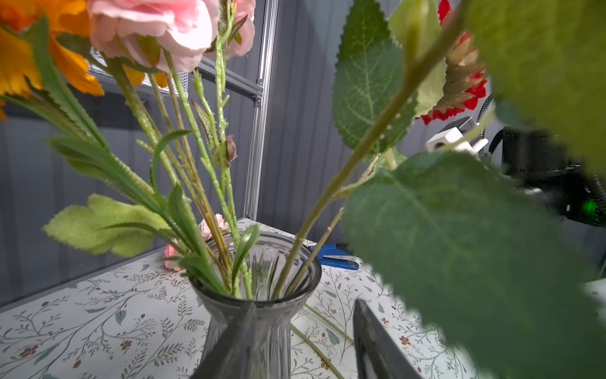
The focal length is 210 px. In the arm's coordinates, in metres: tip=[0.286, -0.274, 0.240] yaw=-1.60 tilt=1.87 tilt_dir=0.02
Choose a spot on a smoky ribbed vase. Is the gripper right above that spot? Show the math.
Smoky ribbed vase: at (270, 357)
Spot straight below the gripper: (303, 309)
Error right in the image ≈ -0.014 m
Error up in the image ≈ 0.040 m (as if seen from straight overhead; perspective puts the point's pixel below the landing spot)
Image right, in the arm's axes = (cos(yaw), sin(yaw)) = (cos(-1.60), sin(-1.60)) = (-0.029, -1.000)
Image up, in the arm's axes = (-sin(yaw), cos(yaw)) = (1.000, -0.029)
Move = error right · image right + error up · image up = -0.014 · (-0.029, -1.000) + 0.040 · (1.000, -0.029) = (0.040, 0.013) m
Target = tip + move = (0.286, -0.274) + (0.040, 0.013) = (0.326, -0.261) m
Distance to move = √(0.040² + 0.013²) = 0.042 m
Lined up (within 0.02 m)? 0.042 ≥ 0.02, so no
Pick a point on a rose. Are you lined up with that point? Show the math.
Rose: at (133, 27)
Spot straight below the gripper: (303, 309)
Error right in the image ≈ -0.095 m
Error up in the image ≈ 0.024 m
Image right, in the arm's axes = (cos(yaw), sin(yaw)) = (cos(-1.60), sin(-1.60)) = (-0.029, -1.000)
Image up, in the arm's axes = (-sin(yaw), cos(yaw)) = (1.000, -0.029)
Move = error right · image right + error up · image up = -0.095 · (-0.029, -1.000) + 0.024 · (1.000, -0.029) = (0.027, 0.094) m
Target = tip + move = (0.286, -0.274) + (0.027, 0.094) = (0.313, -0.180) m
Distance to move = √(0.027² + 0.094²) = 0.098 m
Lined up (within 0.02 m)? 0.098 ≥ 0.02, so no
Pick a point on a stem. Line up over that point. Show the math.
Stem: at (297, 332)
Spot straight below the gripper: (303, 309)
Error right in the image ≈ 0.019 m (as if seen from straight overhead; perspective puts the point's pixel left of the landing spot)
Error up in the image ≈ 0.231 m (as if seen from straight overhead; perspective puts the point's pixel below the landing spot)
Image right, in the arm's axes = (cos(yaw), sin(yaw)) = (cos(-1.60), sin(-1.60)) = (-0.029, -1.000)
Image up, in the arm's axes = (-sin(yaw), cos(yaw)) = (1.000, -0.029)
Move = error right · image right + error up · image up = 0.019 · (-0.029, -1.000) + 0.231 · (1.000, -0.029) = (0.230, -0.026) m
Target = tip + move = (0.286, -0.274) + (0.230, -0.026) = (0.516, -0.300) m
Distance to move = √(0.230² + (-0.026)²) = 0.231 m
Lined up before the move (within 0.02 m)? 0.231 ≥ 0.02, so no
